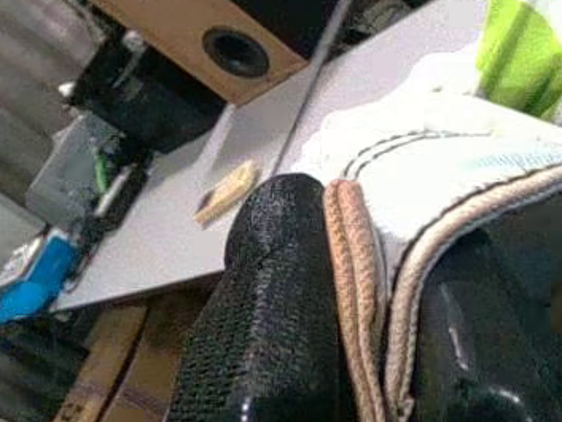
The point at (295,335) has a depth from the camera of 2.4 in.
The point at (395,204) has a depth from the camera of 3.0 in.
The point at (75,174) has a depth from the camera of 53.7 in.
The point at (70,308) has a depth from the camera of 48.0 in.
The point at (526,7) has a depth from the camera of 14.2 in.
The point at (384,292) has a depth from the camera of 2.7 in.
